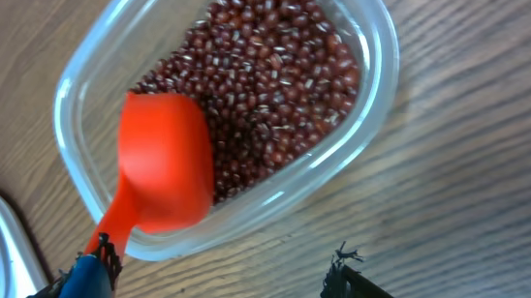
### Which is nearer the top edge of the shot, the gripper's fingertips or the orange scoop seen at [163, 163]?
the orange scoop seen at [163, 163]

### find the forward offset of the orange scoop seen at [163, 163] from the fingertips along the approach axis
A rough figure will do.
4 centimetres

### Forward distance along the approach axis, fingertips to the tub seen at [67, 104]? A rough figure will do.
9 centimetres

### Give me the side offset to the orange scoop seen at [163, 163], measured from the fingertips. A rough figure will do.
left: 2 centimetres

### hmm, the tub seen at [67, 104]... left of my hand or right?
left

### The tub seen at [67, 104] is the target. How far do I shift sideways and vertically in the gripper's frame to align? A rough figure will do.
left: 8 centimetres, then up: 3 centimetres

